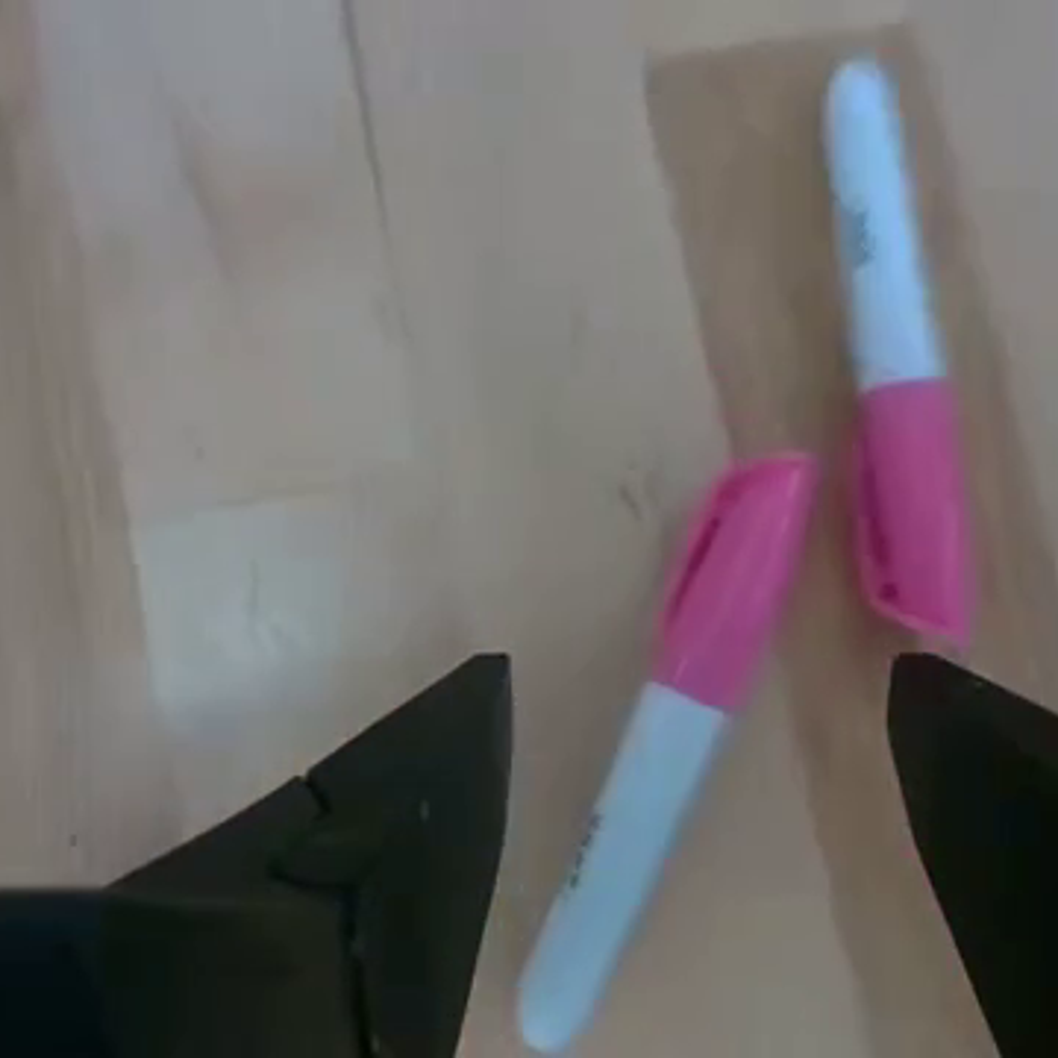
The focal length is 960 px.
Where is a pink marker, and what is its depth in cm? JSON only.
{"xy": [915, 527], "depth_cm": 13.8}
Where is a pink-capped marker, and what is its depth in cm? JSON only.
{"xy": [730, 577], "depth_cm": 13.6}
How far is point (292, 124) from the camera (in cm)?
14.3
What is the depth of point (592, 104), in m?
0.149
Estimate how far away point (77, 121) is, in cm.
14.0
